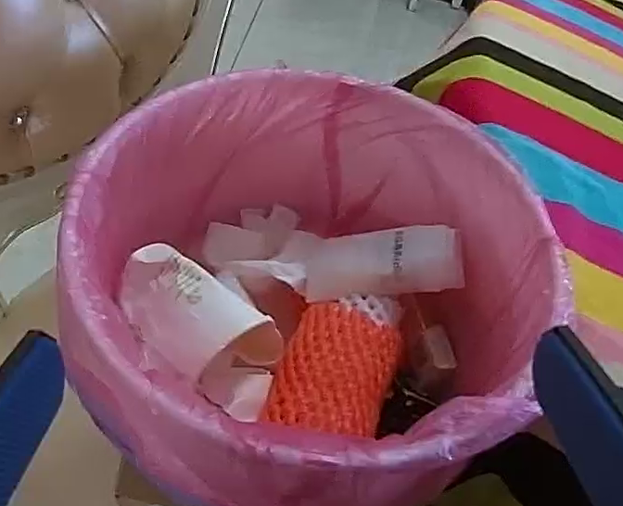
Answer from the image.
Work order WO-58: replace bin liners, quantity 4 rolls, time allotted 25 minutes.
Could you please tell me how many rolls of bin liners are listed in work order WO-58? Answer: Work order WO-58 lists 4 rolls of bin liners.
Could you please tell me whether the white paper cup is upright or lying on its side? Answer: The white paper cup is lying on its side.
what depth is the white tube near <384, 262> at
Report lengths in millimeters. No need to be exact. Just the number. Answer: 340
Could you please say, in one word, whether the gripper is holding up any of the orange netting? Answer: No
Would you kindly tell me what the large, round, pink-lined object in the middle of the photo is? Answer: A trash bin
